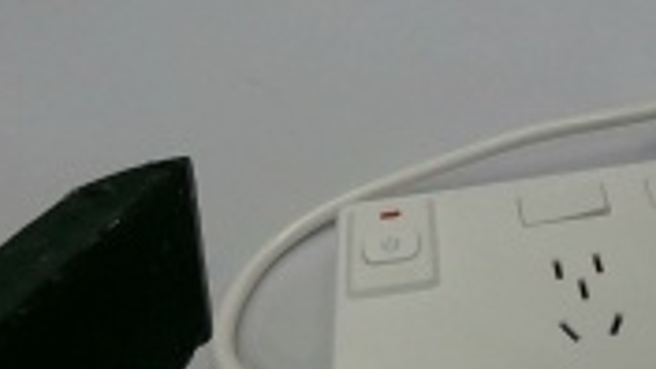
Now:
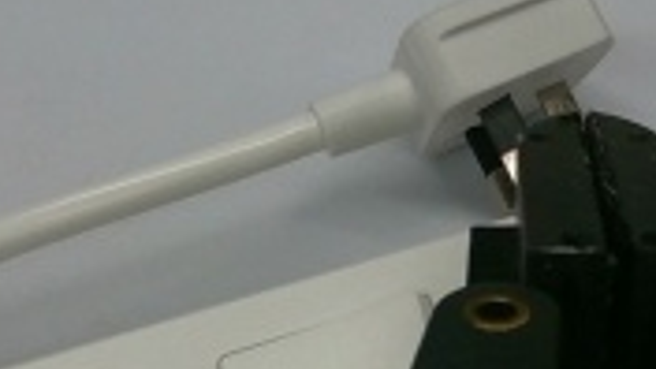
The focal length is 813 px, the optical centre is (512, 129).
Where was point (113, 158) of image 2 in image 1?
[547, 117]
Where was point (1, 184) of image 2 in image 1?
[495, 123]
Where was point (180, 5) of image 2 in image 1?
[564, 51]
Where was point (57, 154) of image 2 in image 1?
[518, 113]
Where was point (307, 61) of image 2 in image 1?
[636, 84]
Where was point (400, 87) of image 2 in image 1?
out of view
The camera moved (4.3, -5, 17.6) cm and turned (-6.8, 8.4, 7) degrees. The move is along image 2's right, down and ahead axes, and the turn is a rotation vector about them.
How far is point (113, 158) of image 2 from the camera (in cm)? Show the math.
In image 1: (547, 117)
Lens distortion: small
Without the rotation = (547, 117) rotated by (6.8, -8.4, -7) degrees = (420, 23)
Shift in x = 420 - 113 = 307 px
Pixels from centre = 420 - 512 = -92 px
Depth = (focal length × move right - pixels from centre × move ahead) / shift = (813 × 4.3 - (-92) × 17.6) / 307 = (3495.9 - (-1619.2)) / 307 = 5115.1 / 307 = 16.7 cm
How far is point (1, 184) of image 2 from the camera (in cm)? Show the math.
In image 1: (495, 123)
Lens distortion: small
Without the rotation = (495, 123) rotated by (6.8, -8.4, -7) degrees = (367, 35)
Shift in x = 367 - 1 = 366 px
Pixels from centre = 367 - 512 = -145 px
Depth = (focal length × move right - pixels from centre × move ahead) / shift = (813 × 4.3 - (-145) × 17.6) / 366 = (3495.9 - (-2552)) / 366 = 6047.9 / 366 = 16.5 cm
